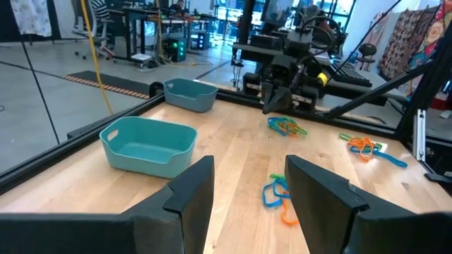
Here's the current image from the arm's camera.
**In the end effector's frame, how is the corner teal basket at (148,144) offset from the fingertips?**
left 17.2 centimetres, down 13.1 centimetres, forward 32.7 centimetres

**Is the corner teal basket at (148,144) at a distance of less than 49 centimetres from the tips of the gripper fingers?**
yep

